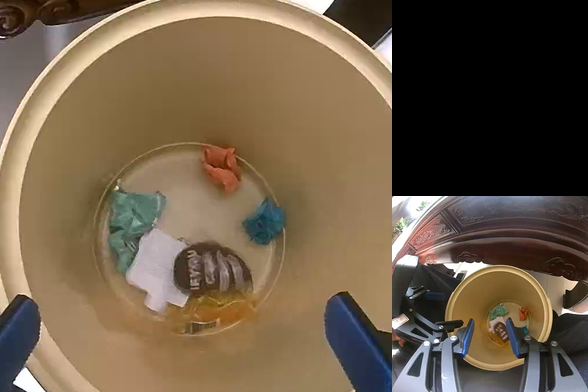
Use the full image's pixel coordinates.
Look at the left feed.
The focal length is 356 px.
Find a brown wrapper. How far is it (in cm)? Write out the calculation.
Location: (212, 269)
Edges: (173, 271), (247, 266)
Apparent span = √((247 − 173)² + (271 − 266)²) = 74 px
Actual span ≈ 8.4 cm
Depth = focal length × actual span / apparent span = 356 × 8.4 / 74 = 40.4 cm
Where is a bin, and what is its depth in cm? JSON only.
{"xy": [371, 136], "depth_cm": 24.5}
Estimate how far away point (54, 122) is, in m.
0.190
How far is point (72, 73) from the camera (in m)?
0.181
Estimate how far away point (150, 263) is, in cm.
39.1
